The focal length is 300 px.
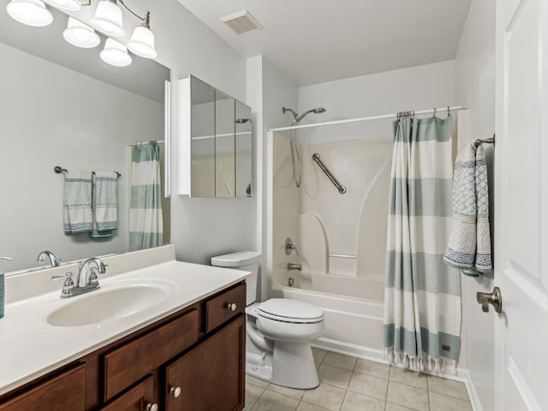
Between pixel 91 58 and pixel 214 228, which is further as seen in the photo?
pixel 214 228

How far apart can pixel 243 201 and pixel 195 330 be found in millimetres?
1422

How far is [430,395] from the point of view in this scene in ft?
6.15

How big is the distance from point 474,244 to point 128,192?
1.67 metres

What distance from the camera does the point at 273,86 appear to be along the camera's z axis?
8.93 ft

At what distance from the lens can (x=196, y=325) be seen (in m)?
1.17

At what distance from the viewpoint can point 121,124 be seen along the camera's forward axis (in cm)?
148

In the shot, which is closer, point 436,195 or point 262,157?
point 436,195

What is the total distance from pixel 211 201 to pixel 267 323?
0.91 metres

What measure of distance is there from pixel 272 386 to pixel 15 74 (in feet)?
6.89

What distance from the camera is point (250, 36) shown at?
224 centimetres

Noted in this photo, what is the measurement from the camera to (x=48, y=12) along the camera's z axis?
46.2 inches

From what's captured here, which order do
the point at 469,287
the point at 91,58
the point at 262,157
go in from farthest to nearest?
the point at 262,157, the point at 469,287, the point at 91,58

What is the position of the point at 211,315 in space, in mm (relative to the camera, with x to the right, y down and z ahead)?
(-265, 464, 1248)

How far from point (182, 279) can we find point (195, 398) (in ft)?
1.59

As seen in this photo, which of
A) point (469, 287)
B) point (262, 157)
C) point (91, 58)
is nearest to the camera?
point (91, 58)

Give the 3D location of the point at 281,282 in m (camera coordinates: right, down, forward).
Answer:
(0.07, 0.71, 2.75)

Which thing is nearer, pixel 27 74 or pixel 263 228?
pixel 27 74

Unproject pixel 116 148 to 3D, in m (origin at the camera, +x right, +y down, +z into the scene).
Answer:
(-0.78, -0.28, 1.44)

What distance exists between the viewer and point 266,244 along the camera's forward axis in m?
2.59

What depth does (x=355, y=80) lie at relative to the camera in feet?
10.1

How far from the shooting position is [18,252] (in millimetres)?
1092

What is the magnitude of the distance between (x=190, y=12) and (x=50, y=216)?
156 cm
